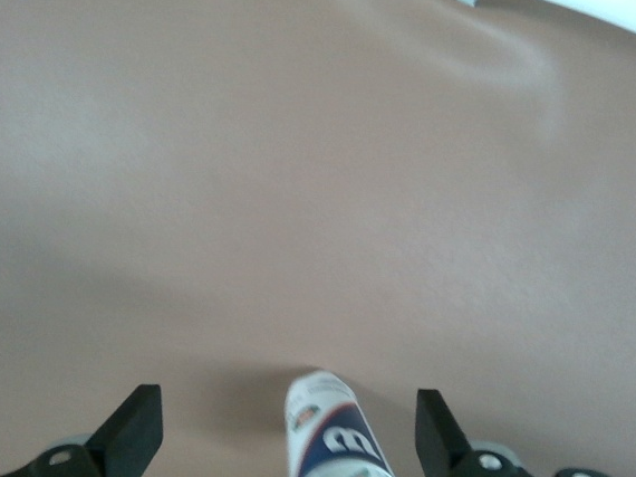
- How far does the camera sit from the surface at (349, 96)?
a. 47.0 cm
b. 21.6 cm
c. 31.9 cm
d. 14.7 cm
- a. 47.0 cm
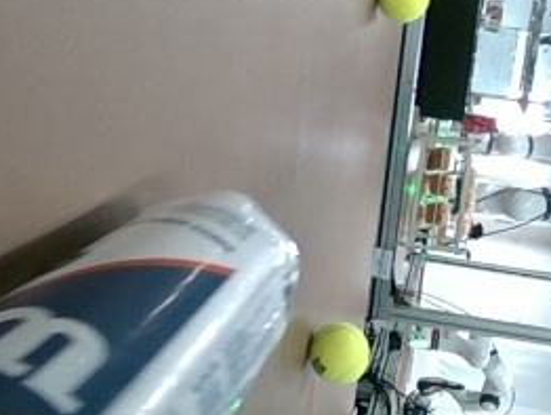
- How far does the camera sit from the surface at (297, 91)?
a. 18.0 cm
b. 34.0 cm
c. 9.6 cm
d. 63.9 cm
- d. 63.9 cm
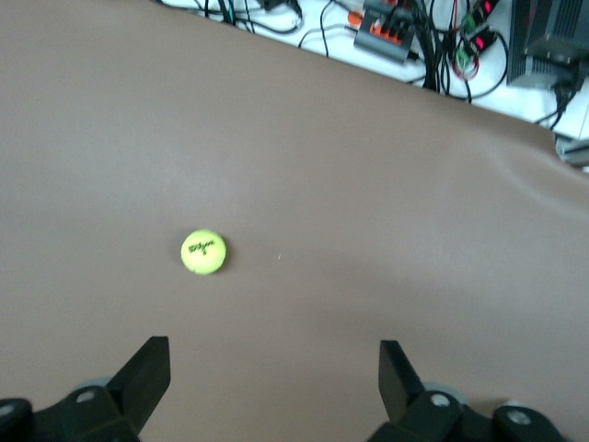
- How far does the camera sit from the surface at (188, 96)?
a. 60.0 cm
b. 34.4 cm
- a. 60.0 cm
